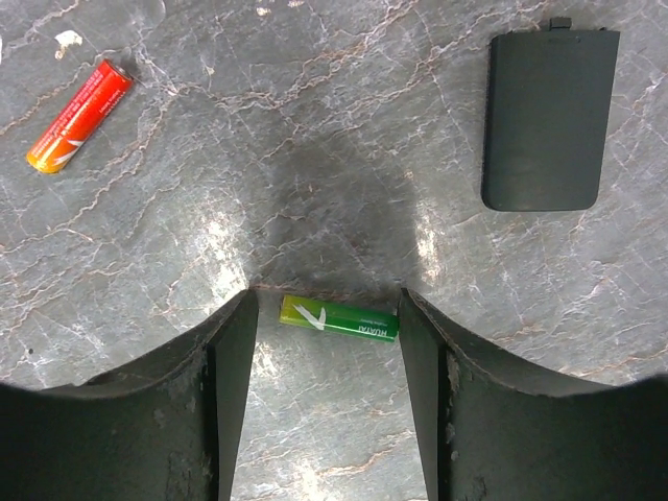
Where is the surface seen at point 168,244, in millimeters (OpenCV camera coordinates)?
(-60, -2, 148)

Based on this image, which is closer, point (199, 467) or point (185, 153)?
point (199, 467)

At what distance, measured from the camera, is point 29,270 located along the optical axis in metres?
0.151

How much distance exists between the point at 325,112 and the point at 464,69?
48mm

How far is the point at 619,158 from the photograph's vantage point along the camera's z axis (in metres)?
0.140

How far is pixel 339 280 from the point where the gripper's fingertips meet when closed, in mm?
9

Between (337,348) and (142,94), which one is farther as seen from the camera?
(337,348)

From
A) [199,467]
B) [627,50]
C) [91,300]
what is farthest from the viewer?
[91,300]

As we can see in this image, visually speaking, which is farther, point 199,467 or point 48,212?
point 48,212

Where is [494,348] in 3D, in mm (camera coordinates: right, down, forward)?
(38, 22, 94)

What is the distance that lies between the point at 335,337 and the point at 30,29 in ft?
0.481

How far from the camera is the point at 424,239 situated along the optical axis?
5.79 inches

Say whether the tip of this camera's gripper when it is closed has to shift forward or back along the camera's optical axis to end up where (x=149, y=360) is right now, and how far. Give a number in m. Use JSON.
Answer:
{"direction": "back", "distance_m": 0.061}

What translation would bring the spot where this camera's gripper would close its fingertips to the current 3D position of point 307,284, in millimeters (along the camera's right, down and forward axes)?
(-7, -6, 2)

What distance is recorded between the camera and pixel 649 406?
0.126ft

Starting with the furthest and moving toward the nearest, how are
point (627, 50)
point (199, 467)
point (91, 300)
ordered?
1. point (91, 300)
2. point (627, 50)
3. point (199, 467)

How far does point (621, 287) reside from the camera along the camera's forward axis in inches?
5.95

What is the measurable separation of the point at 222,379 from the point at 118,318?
76 millimetres

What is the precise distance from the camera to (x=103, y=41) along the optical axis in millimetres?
132

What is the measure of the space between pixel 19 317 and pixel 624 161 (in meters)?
0.230

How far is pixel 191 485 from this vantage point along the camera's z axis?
8.0 centimetres

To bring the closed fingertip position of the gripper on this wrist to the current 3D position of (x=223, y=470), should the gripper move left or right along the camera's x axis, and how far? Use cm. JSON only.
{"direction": "left", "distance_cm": 2.5}

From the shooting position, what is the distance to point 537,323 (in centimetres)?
15.5

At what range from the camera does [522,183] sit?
0.137 meters

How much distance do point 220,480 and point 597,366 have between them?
0.145 m

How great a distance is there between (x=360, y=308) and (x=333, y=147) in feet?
0.193

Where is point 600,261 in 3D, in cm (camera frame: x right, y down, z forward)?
(9.9, 0.4, 14.9)
